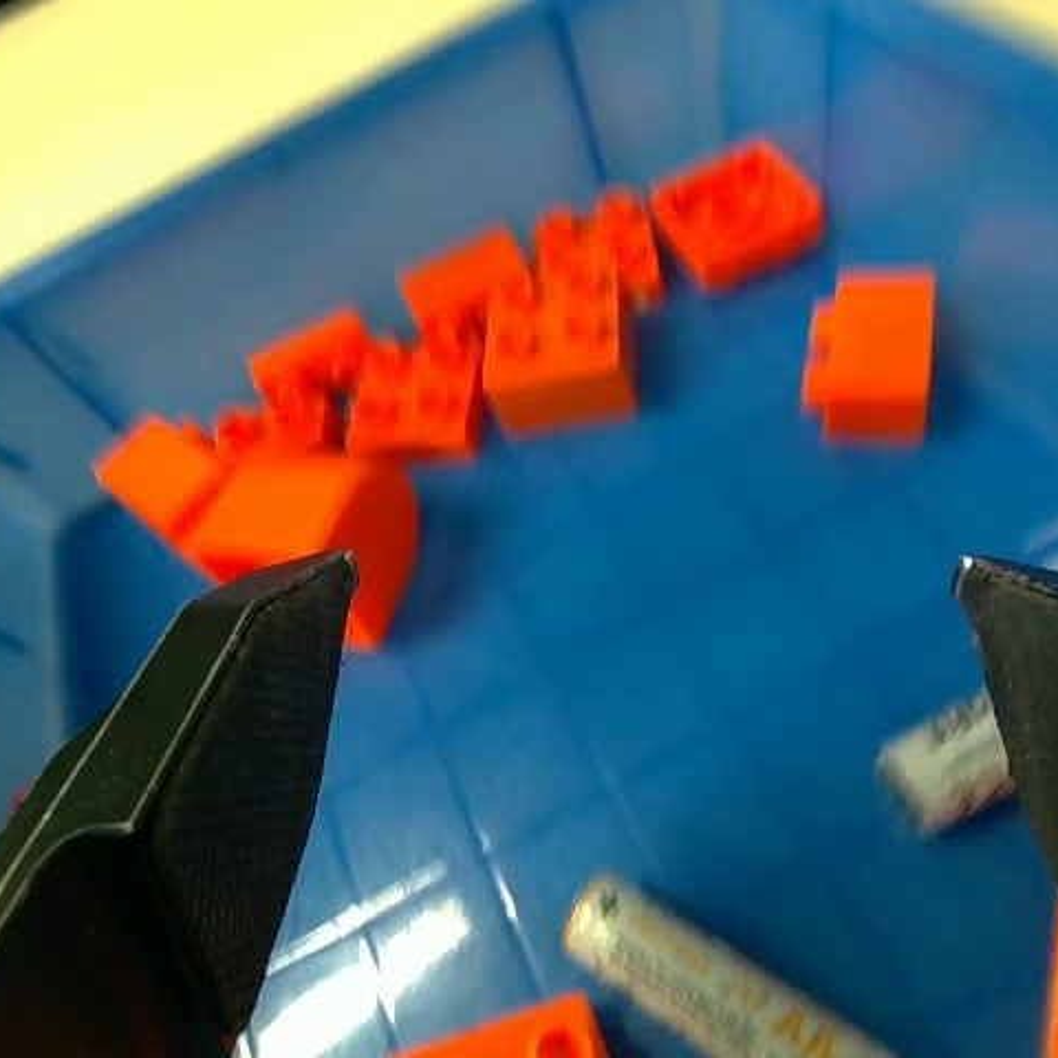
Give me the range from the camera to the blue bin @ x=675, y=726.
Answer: Roughly 0.154 meters from the viewpoint.
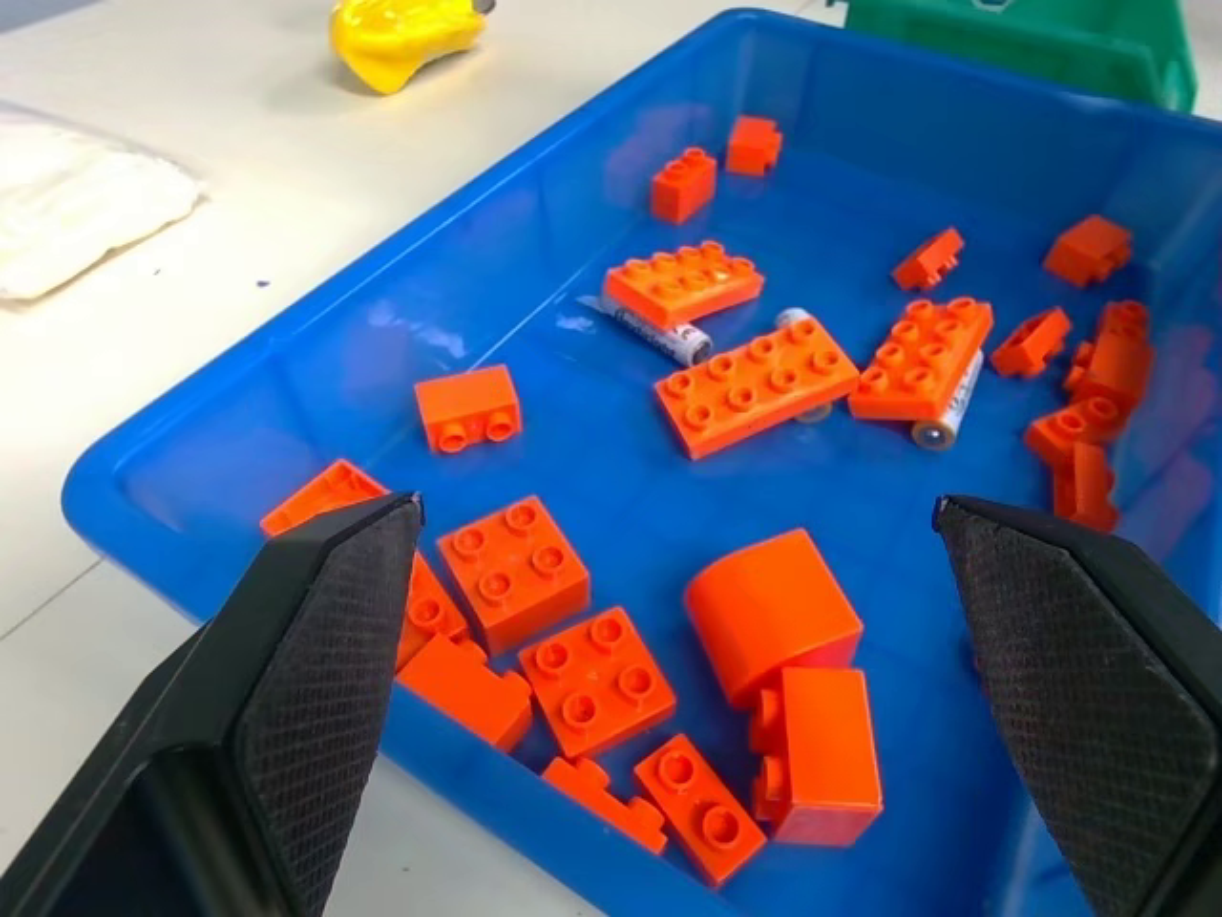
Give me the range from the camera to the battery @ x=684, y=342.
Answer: Roughly 0.264 meters from the viewpoint.
